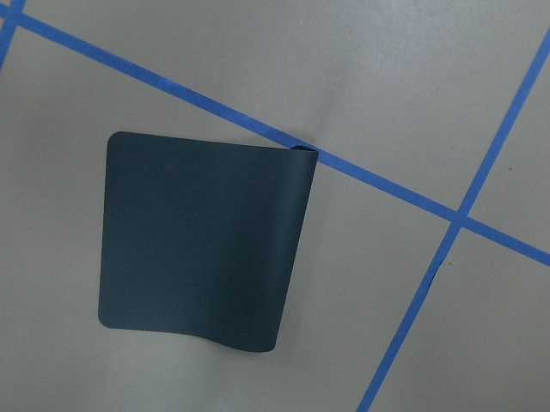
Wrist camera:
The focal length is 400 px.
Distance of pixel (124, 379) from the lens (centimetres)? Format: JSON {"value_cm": 34.4}
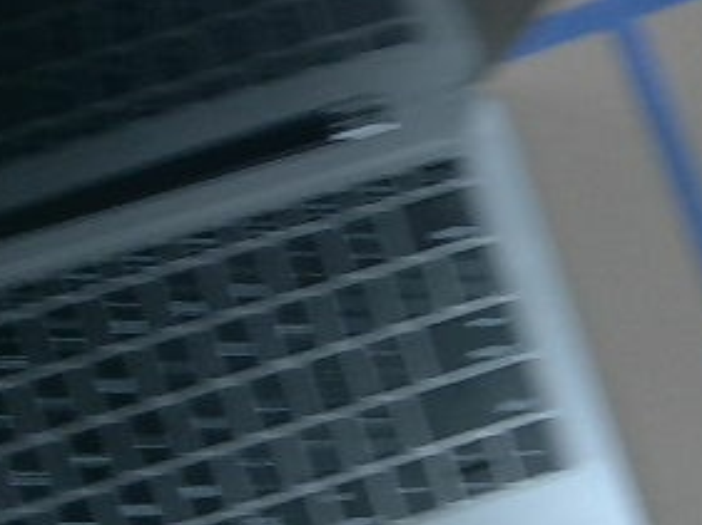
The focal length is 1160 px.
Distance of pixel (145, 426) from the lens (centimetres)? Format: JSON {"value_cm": 34.3}
